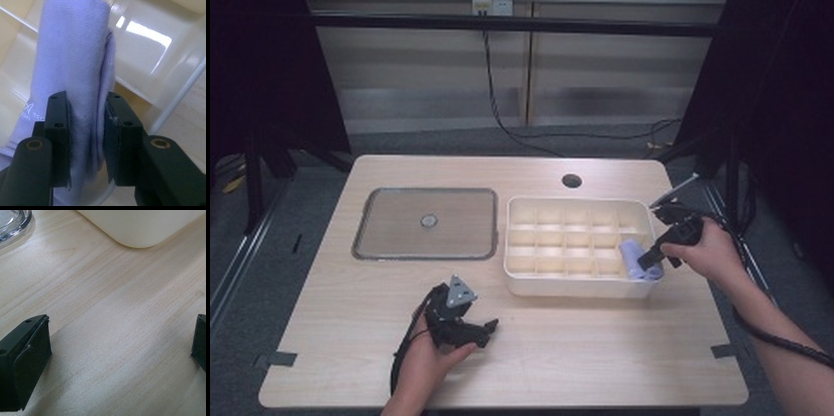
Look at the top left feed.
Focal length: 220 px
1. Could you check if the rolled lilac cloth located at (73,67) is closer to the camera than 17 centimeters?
yes
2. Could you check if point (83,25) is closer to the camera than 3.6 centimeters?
no
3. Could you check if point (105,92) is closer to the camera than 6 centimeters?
no
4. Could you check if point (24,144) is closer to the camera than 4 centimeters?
no
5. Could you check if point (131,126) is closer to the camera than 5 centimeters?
no
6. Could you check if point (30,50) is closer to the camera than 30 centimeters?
yes
